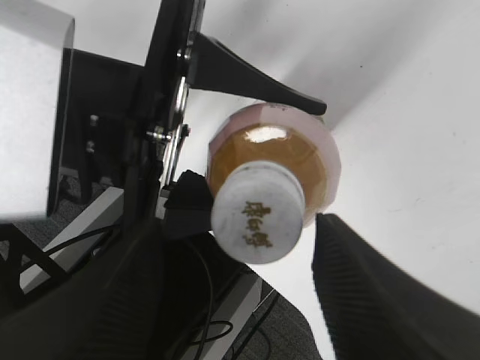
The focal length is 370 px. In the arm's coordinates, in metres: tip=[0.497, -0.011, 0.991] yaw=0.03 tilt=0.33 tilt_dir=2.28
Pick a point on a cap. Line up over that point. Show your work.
Cap: pixel (259, 213)
Spot straight below the gripper: (238, 243)
Offset right in the picture: about 0.009 m
Offset up in the picture: about 0.015 m
Picture right, in the arm's axes = (cos(yaw), sin(yaw)) = (cos(0.03), sin(0.03)) = (1.000, 0.030)
Picture up, in the arm's axes = (-sin(yaw), cos(yaw)) = (-0.030, 1.000)
Move = offset right * picture right + offset up * picture up = 0.009 * (1.000, 0.030) + 0.015 * (-0.030, 1.000) = (0.009, 0.015) m
Target = tip + move = (0.497, -0.011) + (0.009, 0.015) = (0.506, 0.004) m
Distance to move = sqrt(0.009^2 + 0.015^2) = 0.017 m
Lined up before the move (within 0.02 m)? 0.017 < 0.02, so yes
